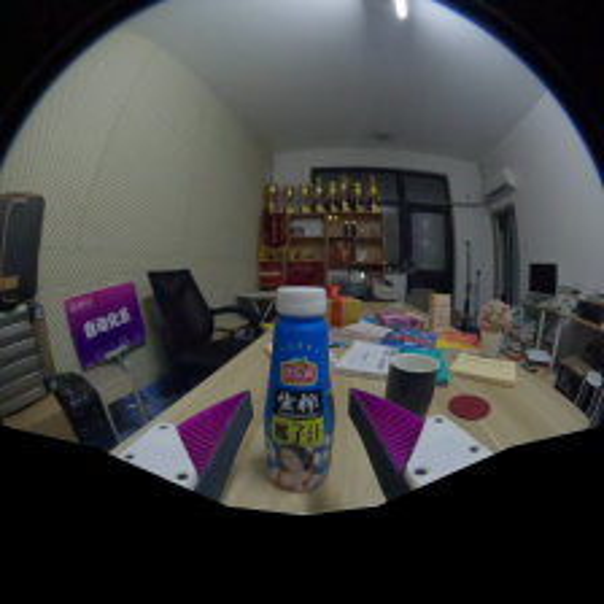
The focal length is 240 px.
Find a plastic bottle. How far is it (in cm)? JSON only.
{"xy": [303, 400], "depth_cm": 17.8}
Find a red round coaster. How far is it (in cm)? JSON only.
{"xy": [470, 405], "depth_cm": 31.4}
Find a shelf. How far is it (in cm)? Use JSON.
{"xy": [324, 230], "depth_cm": 314.8}
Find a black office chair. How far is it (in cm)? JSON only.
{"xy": [190, 319], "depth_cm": 140.9}
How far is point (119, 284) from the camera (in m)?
1.085
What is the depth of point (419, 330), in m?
0.772
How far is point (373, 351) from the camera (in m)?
0.603
